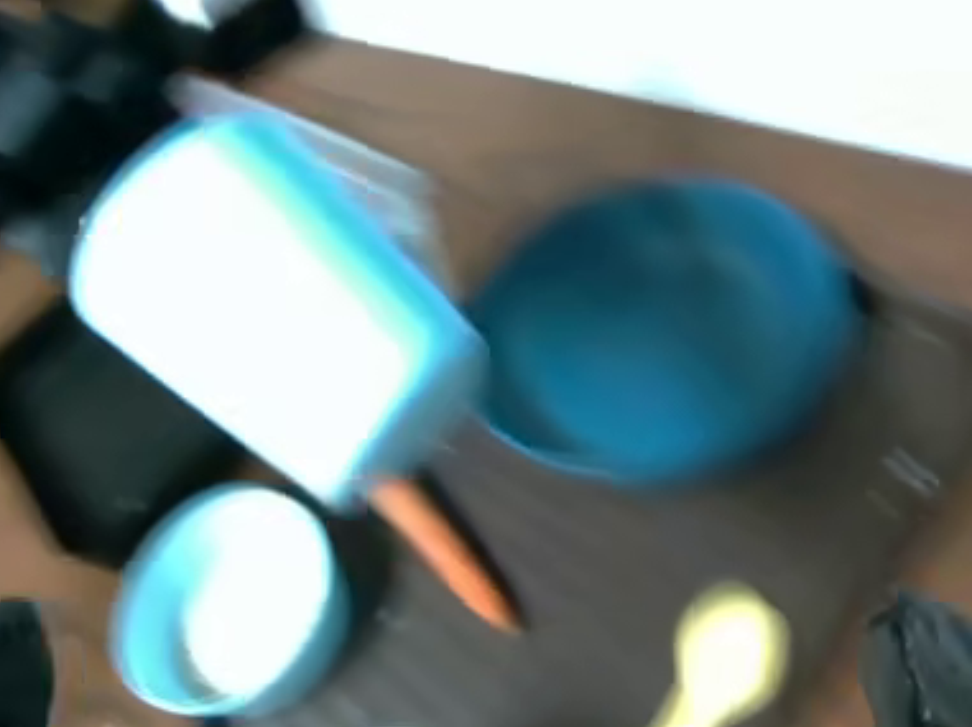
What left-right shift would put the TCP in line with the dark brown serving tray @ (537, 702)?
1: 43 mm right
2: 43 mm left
1

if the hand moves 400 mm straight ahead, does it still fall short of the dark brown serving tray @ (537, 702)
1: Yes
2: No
2

